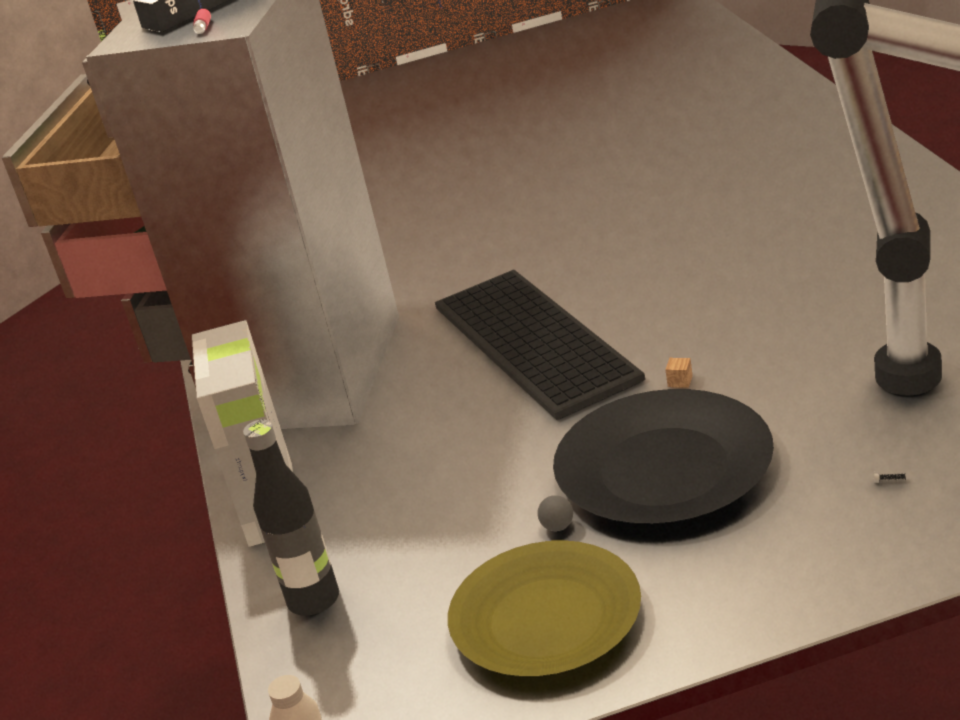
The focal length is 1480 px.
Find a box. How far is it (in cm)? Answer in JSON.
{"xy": [231, 408], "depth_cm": 163.4}
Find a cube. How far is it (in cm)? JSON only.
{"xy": [679, 372], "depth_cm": 182.8}
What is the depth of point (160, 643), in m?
2.707
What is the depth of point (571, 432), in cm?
176.5
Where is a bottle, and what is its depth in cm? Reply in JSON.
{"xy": [289, 527], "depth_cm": 154.7}
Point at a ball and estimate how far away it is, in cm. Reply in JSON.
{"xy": [555, 513], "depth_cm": 162.7}
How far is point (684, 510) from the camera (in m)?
1.620
